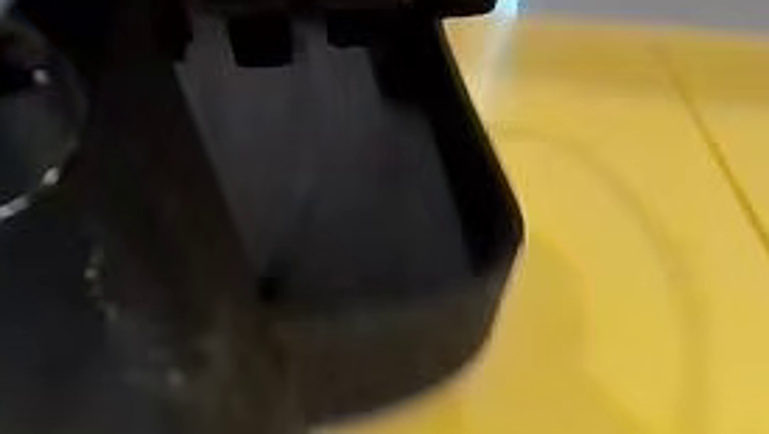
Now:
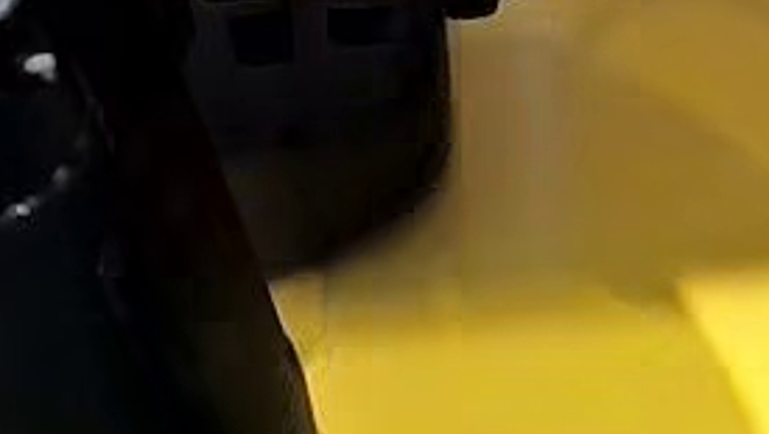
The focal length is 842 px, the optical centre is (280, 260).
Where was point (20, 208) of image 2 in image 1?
on the gripper
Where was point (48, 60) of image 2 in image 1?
on the gripper
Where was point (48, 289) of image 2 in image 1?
on the gripper
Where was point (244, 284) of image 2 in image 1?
on the gripper
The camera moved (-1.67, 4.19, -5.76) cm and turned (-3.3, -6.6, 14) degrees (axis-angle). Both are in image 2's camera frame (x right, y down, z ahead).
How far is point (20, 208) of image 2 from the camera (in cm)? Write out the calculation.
Same point in image 1: it moves with the camera, so can't triangulate
Estimated depth ≈ 5.2 cm
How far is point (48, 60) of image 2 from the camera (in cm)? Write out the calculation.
Same point in image 1: it moves with the camera, so can't triangulate
Estimated depth ≈ 5.1 cm
